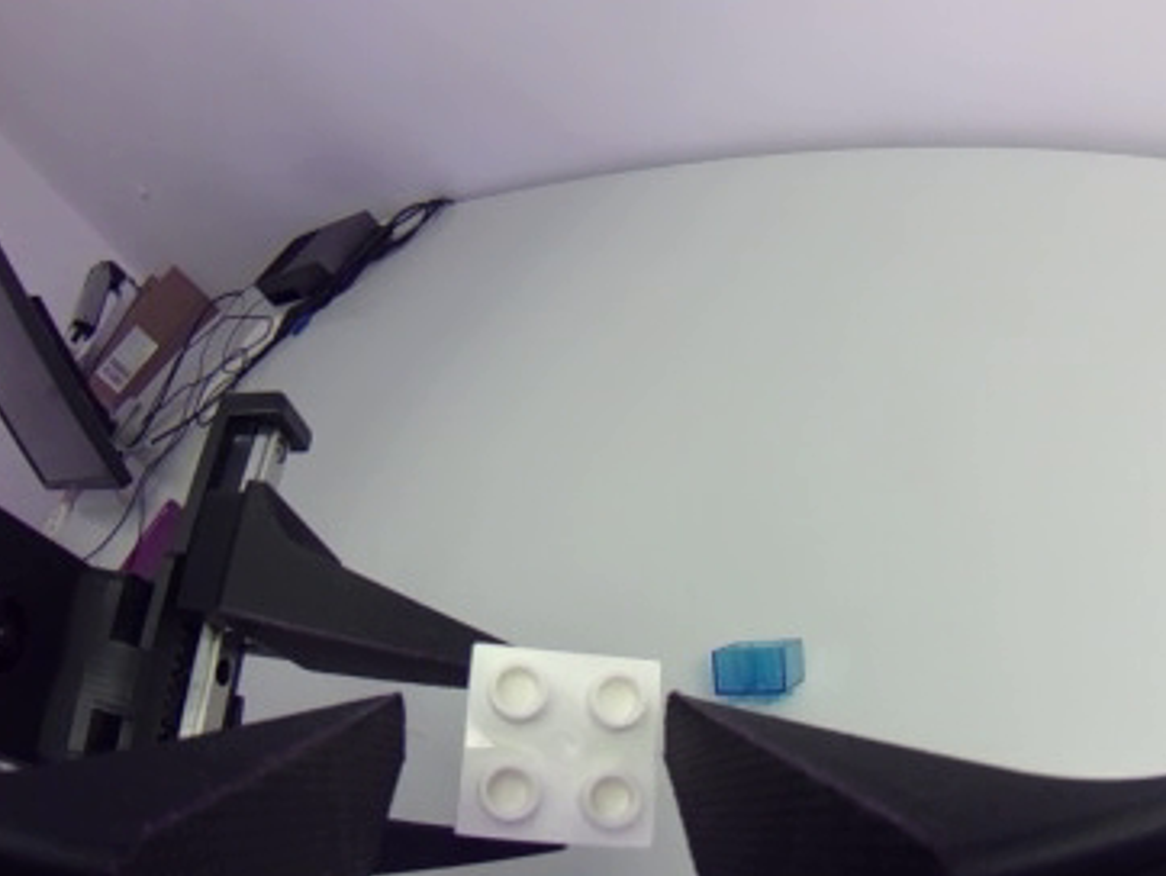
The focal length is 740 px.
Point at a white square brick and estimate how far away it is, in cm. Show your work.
Location: (562, 706)
Edge pixels: (466, 739), (656, 756)
Size in pixels = sqrt((656 - 466)^2 + (756 - 739)^2) = 191 px
True size: about 3.1 cm
Depth = focal length * true size / size in pixels = 740 * 3.1 / 191 = 12.0 cm
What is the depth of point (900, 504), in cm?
32.0
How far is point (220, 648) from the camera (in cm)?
15.9
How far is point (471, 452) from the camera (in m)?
0.54
